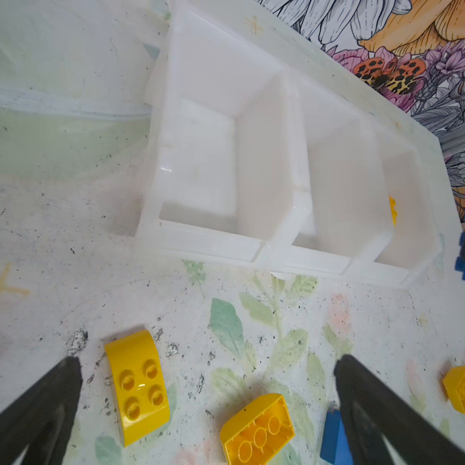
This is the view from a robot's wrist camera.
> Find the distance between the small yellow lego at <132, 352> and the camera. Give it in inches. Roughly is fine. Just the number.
7
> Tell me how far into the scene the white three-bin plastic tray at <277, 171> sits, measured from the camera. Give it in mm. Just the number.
232
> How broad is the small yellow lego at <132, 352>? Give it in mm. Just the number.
32
